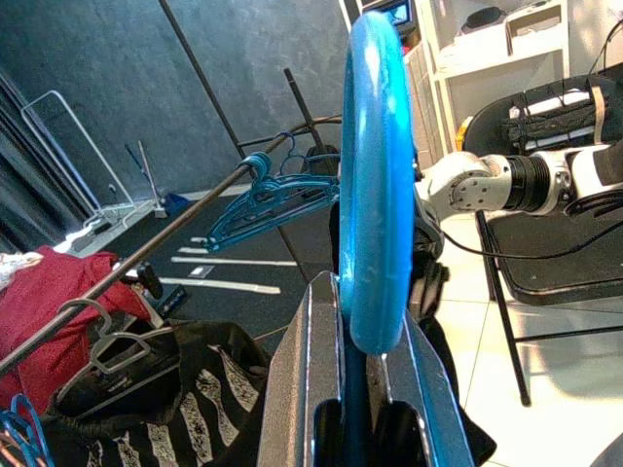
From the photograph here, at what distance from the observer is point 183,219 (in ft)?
2.293

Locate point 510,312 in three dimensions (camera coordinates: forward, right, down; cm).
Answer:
(132.0, 65.9, 28.4)

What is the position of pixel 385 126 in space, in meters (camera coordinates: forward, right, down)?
(0.061, 0.011, -0.016)

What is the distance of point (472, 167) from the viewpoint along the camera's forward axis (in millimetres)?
399

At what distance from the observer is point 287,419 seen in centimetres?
6.3

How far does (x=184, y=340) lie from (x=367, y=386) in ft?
1.867

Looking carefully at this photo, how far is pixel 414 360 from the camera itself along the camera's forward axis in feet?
0.237

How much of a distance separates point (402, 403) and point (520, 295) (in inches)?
38.16

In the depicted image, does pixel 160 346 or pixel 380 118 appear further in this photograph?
pixel 160 346

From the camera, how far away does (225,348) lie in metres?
0.620

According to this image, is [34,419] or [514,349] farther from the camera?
[514,349]

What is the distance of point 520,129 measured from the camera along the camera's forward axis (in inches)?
36.40

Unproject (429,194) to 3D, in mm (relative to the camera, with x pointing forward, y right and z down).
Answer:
(418, 122, -37)

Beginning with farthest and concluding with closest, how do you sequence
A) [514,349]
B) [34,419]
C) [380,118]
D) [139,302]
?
[139,302], [514,349], [34,419], [380,118]

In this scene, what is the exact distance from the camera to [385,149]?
0.198 feet

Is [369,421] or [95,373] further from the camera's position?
[95,373]

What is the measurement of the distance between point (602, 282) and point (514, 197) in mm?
619

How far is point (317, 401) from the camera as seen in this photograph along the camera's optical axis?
6.4 centimetres

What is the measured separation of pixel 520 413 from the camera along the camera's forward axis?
1016 millimetres

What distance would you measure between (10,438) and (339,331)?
0.523 metres

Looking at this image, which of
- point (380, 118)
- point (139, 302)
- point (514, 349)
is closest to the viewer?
point (380, 118)

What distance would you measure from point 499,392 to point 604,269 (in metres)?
0.439

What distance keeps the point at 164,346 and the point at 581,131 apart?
3.150ft
